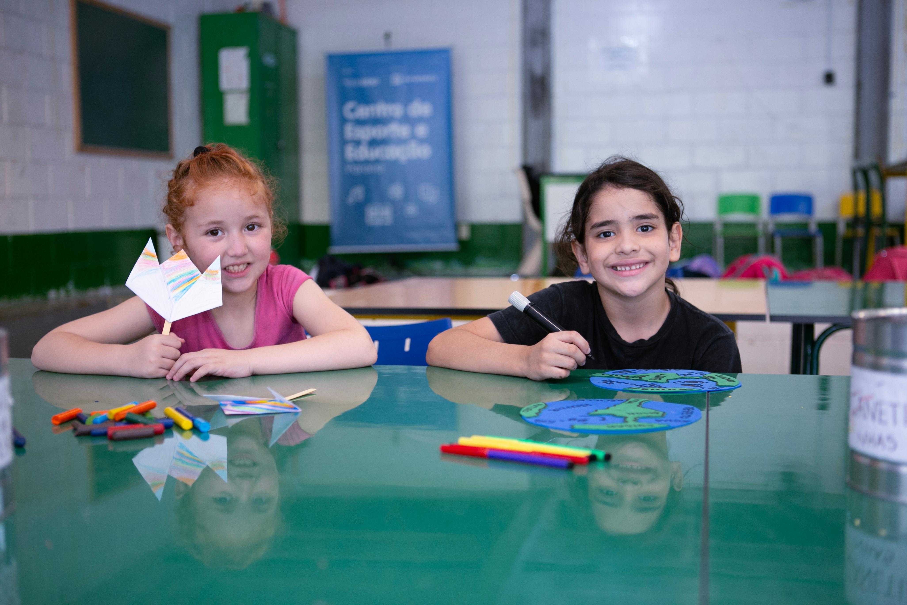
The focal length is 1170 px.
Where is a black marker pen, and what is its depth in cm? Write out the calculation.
Pixel: (537, 315)
Edge pixels: (510, 295), (594, 359)
Apparent size = √((594 - 510)² + (359 - 295)²) = 106 px
Physical size ≈ 14.9 cm
Distance from the camera = focal length · physical size / apparent size = 1170 · 14.9 / 106 = 164.5 cm
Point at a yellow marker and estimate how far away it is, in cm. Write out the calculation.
Pixel: (518, 445)
Edge pixels: (459, 440), (589, 454)
Apparent size = √((589 - 459)² + (454 - 440)²) = 131 px
Physical size ≈ 12.9 cm
Distance from the camera = focal length · physical size / apparent size = 1170 · 12.9 / 131 = 115.2 cm
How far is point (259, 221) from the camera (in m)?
1.910
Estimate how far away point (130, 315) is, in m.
1.874
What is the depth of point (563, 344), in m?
1.509
